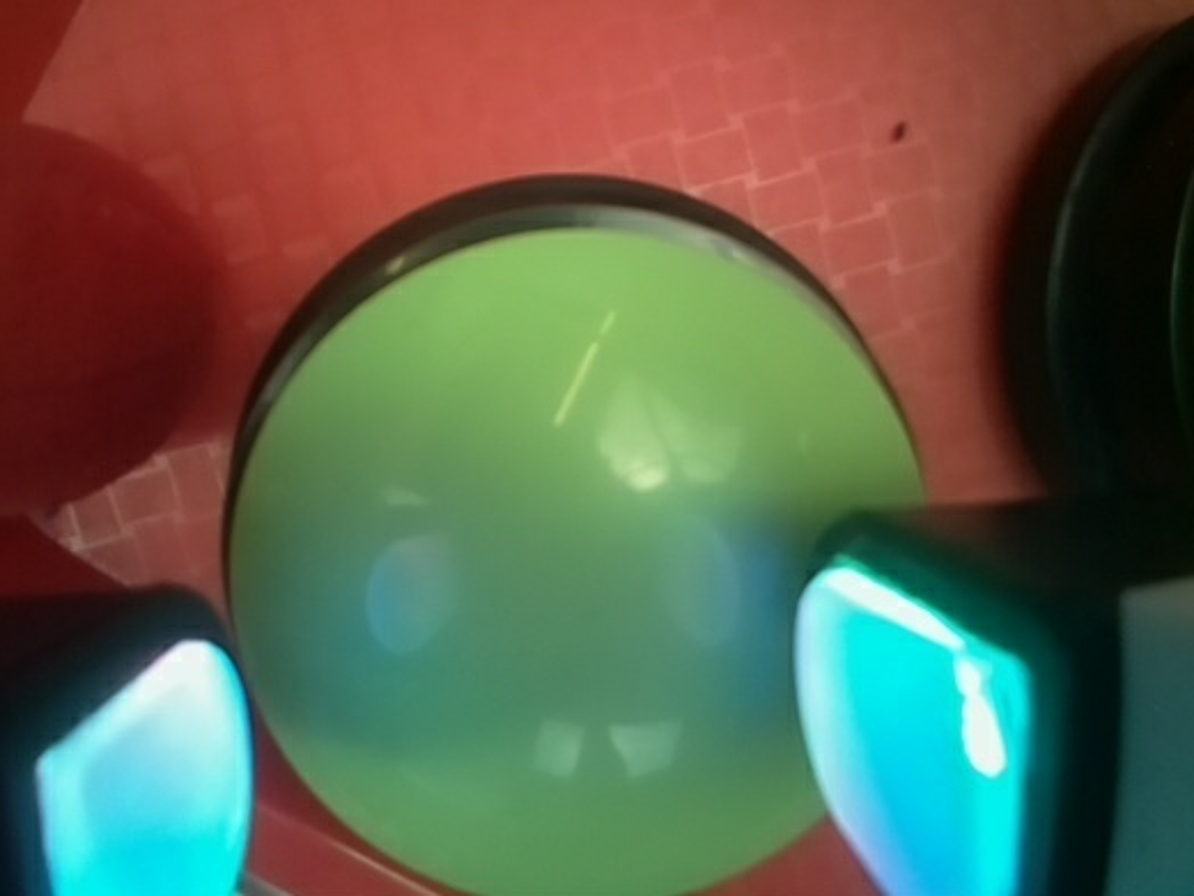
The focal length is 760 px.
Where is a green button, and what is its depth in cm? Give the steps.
Position in the image: (538, 492)
Opposite edges: (247, 466), (791, 631)
Apparent size = √((791 − 247)² + (631 − 466)²) = 568 px
Actual size ≈ 5.4 cm
Depth = focal length × actual size ÷ apparent size = 760 × 5.4 ÷ 568 = 7.2 cm
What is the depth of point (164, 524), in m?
0.103
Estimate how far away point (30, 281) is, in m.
0.067
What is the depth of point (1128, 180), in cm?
8.7
